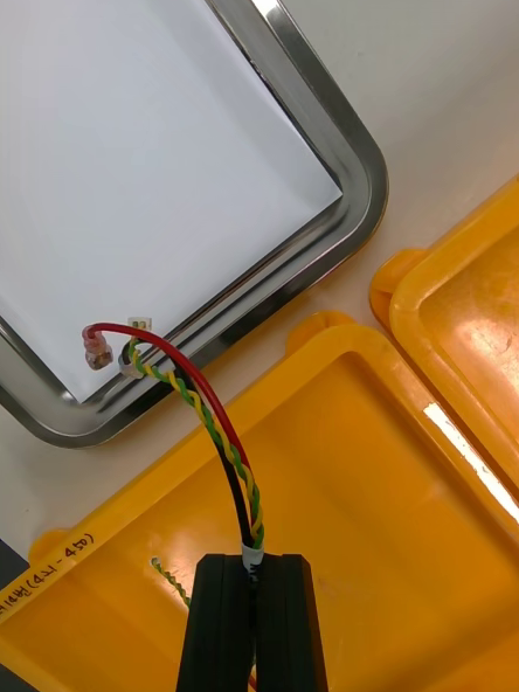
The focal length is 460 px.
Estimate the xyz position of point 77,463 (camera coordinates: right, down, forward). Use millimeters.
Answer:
(-127, 82, 320)

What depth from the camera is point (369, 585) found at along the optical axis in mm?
354

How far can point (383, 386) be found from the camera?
0.24m

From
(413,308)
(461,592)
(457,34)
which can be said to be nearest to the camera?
(413,308)

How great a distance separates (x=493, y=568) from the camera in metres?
0.35

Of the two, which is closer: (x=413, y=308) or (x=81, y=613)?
(x=413, y=308)

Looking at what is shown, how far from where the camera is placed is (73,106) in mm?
252

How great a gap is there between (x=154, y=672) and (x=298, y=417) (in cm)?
23.4

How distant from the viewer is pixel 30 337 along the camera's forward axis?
0.29 metres

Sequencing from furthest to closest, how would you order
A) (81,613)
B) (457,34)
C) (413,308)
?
(81,613) > (457,34) > (413,308)

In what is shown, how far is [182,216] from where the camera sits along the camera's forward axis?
27.1cm

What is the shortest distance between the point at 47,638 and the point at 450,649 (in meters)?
0.31

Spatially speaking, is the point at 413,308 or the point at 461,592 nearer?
the point at 413,308

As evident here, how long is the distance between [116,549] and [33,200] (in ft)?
0.81

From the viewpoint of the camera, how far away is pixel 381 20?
250mm

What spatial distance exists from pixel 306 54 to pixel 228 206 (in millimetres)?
87

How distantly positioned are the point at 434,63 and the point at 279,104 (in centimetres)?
9.0

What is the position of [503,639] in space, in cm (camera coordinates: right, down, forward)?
(19.8, 23.9, 37.4)

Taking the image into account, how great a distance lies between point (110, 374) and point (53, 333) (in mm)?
44

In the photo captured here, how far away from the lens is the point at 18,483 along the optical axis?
1.061 feet

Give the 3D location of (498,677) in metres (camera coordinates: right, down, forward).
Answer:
(0.188, 0.261, 0.362)

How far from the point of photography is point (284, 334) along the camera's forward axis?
29.8 cm

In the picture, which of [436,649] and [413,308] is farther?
[436,649]
